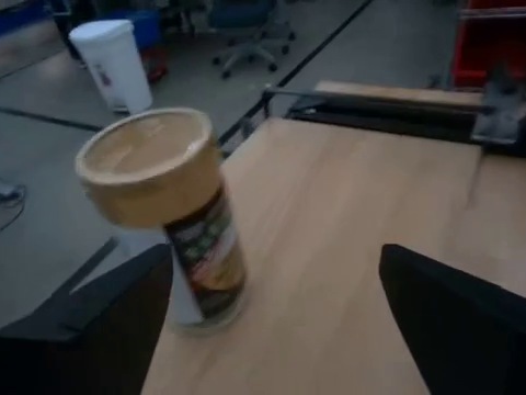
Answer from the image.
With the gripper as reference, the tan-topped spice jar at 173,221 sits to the left.
